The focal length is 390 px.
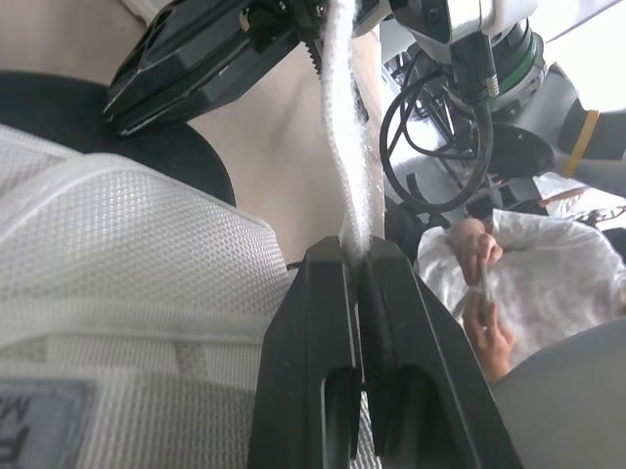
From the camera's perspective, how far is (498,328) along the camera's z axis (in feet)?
2.413

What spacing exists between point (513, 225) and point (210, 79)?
948 mm

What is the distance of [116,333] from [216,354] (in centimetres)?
2.1

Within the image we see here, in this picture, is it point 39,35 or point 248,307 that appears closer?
point 248,307

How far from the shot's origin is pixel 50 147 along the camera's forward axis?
3.61 inches

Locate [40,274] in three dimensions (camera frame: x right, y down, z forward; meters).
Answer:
(-0.054, 0.009, 0.074)

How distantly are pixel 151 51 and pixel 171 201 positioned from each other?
0.162 ft

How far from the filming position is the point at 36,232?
0.076 meters

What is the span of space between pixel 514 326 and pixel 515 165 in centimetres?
68.1

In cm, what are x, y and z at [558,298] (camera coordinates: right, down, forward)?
(54.0, 15.5, 86.0)

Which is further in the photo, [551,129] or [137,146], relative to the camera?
[551,129]

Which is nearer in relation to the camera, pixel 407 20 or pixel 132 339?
pixel 132 339

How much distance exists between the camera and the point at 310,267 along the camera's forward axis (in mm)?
74

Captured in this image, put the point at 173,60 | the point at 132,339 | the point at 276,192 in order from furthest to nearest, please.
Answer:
the point at 276,192 > the point at 173,60 > the point at 132,339

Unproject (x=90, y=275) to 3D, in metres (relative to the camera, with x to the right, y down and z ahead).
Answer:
(-0.047, 0.009, 0.078)

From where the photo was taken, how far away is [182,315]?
85 mm

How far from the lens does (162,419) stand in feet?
0.222

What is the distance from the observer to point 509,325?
84.5cm

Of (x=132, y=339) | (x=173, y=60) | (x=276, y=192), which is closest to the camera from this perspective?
(x=132, y=339)

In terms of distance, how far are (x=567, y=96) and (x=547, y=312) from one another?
2.421 ft

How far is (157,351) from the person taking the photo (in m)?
0.077

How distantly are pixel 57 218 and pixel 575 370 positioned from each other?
26.5 centimetres

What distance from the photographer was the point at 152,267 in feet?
0.283
